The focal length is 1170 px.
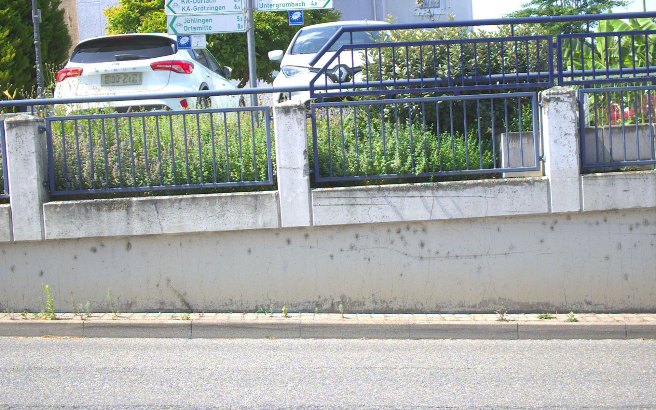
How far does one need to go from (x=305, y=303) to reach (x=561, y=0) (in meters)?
44.1

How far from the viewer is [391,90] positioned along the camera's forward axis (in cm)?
1116

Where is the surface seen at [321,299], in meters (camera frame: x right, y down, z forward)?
(-0.04, 0.93, 11.23)

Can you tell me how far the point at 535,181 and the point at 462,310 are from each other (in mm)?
1411

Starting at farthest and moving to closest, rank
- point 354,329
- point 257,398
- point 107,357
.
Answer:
1. point 354,329
2. point 107,357
3. point 257,398

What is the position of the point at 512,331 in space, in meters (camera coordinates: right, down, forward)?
(1.71, 1.19, 10.74)

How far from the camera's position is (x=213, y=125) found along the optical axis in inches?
482

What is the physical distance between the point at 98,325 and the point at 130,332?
314 mm

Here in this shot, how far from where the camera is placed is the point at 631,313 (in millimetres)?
11194

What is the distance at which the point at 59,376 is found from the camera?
8822mm

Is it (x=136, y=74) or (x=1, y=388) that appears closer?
(x=1, y=388)

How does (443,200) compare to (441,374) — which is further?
(443,200)

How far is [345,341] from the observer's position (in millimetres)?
10704

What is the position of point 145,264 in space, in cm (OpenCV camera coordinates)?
(-173, 61, 1127)

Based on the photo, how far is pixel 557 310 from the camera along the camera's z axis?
1120cm

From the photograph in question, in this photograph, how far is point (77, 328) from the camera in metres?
10.8

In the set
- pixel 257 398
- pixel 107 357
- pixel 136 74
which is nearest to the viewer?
pixel 257 398

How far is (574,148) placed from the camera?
1100 cm

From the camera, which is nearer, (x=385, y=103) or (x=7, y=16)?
(x=385, y=103)

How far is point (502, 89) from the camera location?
438 inches

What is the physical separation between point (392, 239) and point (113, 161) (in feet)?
9.22

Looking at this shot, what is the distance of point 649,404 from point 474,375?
1494 millimetres

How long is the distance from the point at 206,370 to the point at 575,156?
4.19m
